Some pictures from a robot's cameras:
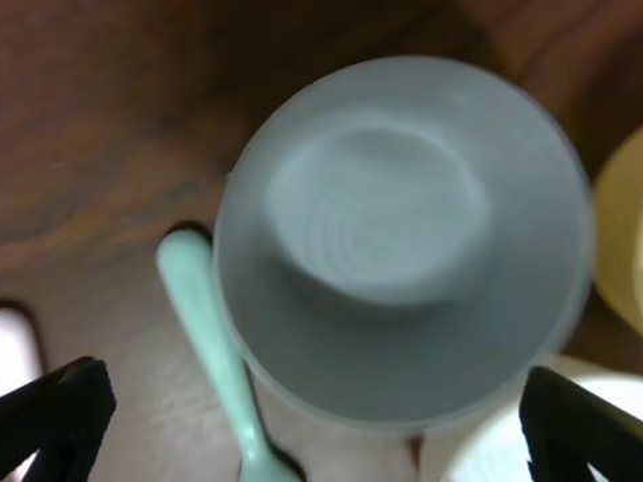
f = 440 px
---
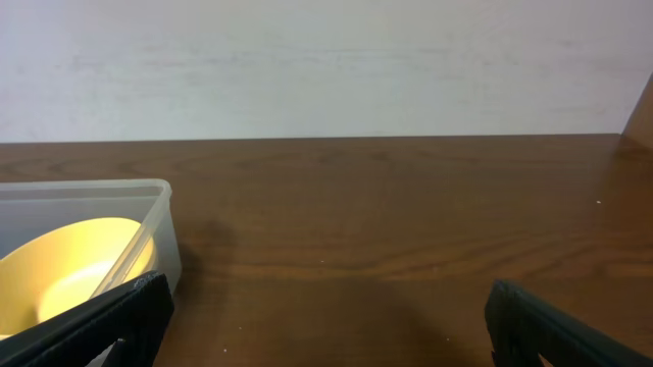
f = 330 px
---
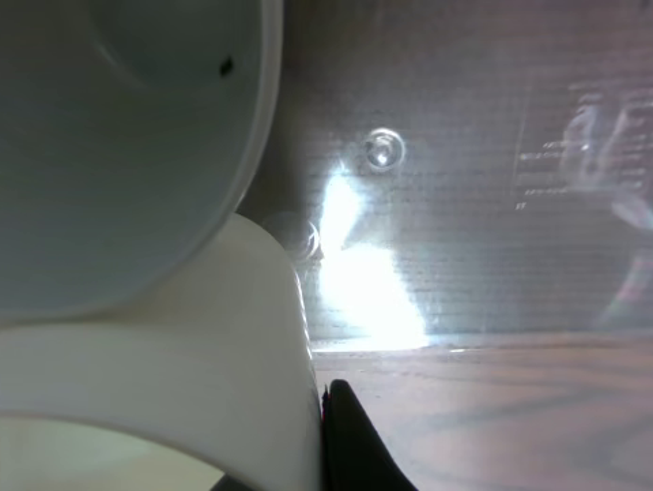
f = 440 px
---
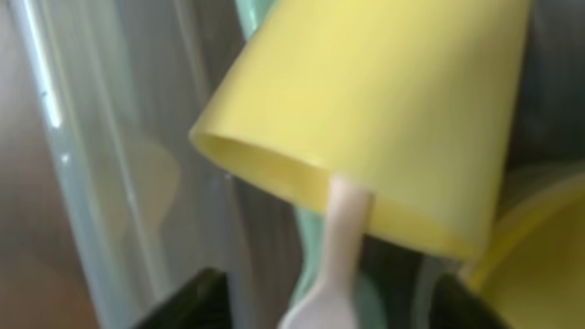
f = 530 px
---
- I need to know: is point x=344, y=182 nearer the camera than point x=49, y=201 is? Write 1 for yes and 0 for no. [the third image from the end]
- 0
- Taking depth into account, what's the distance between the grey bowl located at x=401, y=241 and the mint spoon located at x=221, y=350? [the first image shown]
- 87mm
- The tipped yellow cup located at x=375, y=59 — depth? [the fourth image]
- 103mm
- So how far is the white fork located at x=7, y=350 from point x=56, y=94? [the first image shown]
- 103mm
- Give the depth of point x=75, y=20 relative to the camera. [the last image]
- 169mm
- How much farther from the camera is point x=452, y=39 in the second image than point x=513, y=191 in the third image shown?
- 384mm
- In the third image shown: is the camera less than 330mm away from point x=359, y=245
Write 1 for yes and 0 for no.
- 1
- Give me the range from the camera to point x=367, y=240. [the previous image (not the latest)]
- 148mm
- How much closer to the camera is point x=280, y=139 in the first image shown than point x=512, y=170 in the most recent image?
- 27mm
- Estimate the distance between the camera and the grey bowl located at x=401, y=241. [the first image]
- 181mm
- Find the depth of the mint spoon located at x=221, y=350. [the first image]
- 179mm
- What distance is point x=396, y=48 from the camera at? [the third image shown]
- 117mm
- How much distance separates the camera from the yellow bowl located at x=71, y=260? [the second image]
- 294mm
